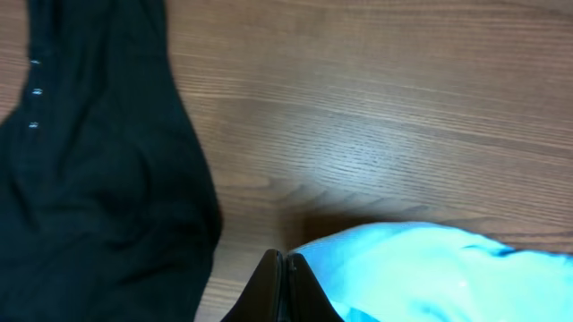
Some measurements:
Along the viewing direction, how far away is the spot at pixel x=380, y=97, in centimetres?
Seen from the camera, the spot at pixel x=380, y=97 lies at a depth of 34.1 cm.
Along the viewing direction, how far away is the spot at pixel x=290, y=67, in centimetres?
Seen from the camera, the spot at pixel x=290, y=67 lies at a depth of 34.0 cm.
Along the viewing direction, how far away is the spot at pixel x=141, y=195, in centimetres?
Seen from the camera, the spot at pixel x=141, y=195 lies at a depth of 31.0 cm.
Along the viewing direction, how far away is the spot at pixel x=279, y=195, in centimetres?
Seen from the camera, the spot at pixel x=279, y=195 lies at a depth of 33.6 cm.
